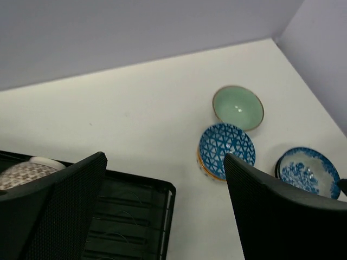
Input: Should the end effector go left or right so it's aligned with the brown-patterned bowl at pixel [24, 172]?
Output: Left
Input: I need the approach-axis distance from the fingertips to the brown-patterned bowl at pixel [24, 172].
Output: 2.0in
